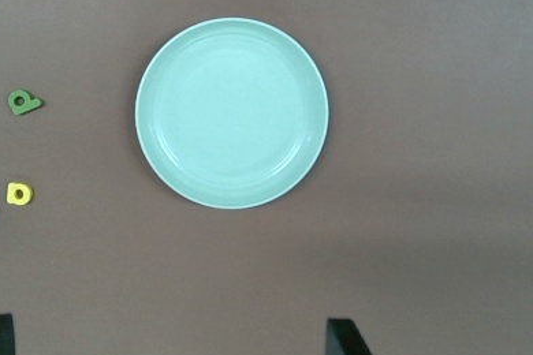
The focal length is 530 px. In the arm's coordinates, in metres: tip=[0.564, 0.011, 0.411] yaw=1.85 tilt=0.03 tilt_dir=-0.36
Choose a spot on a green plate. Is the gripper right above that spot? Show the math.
Green plate: pixel (231, 97)
Spot straight below the gripper: (201, 141)
Offset right in the image ≈ 0.032 m
Offset up in the image ≈ 0.047 m
Image right, in the arm's axes = (cos(yaw), sin(yaw)) = (cos(1.85), sin(1.85)) = (-0.276, 0.961)
Image up, in the arm's axes = (-sin(yaw), cos(yaw)) = (-0.961, -0.276)
Move = offset right × image right + offset up × image up = 0.032 × (-0.276, 0.961) + 0.047 × (-0.961, -0.276) = (-0.054, 0.018) m
Target = tip + move = (0.564, 0.011) + (-0.054, 0.018) = (0.510, 0.029) m
Distance to move = √((-0.054)² + 0.018²) = 0.057 m
Lined up (within 0.02 m)? 0.057 ≥ 0.02, so no
